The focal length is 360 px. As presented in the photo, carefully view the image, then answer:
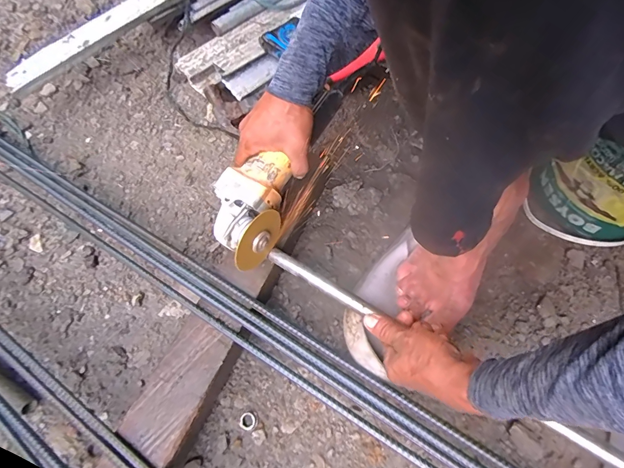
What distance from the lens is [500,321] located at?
494 millimetres

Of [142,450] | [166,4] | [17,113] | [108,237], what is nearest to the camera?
[142,450]

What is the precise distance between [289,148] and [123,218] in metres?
0.34

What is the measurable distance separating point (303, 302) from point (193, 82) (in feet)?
1.48

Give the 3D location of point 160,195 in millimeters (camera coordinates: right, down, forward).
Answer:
(-260, -66, 646)

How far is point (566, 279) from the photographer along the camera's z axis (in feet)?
1.67

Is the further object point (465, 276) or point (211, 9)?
point (211, 9)

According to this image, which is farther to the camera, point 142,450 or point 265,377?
point 265,377

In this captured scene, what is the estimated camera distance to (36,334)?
21.69 inches

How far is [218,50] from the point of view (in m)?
0.69

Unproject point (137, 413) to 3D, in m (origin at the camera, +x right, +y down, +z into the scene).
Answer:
(-0.199, 0.206, 0.431)

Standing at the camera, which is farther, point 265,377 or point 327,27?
point 265,377

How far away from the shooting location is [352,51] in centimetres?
44.1

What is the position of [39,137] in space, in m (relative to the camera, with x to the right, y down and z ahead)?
(-0.518, -0.185, 0.728)

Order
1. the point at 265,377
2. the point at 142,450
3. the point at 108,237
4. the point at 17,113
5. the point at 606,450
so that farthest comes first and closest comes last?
the point at 17,113
the point at 108,237
the point at 265,377
the point at 142,450
the point at 606,450

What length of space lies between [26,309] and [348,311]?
485 mm

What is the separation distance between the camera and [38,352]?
1.763 feet

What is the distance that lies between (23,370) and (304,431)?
1.300 ft

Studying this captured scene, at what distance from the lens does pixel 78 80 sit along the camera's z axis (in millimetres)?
784

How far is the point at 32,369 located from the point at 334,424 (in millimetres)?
422

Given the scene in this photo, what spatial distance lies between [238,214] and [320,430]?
289 millimetres

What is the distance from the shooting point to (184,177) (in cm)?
65.7

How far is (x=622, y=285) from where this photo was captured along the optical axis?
0.51 m
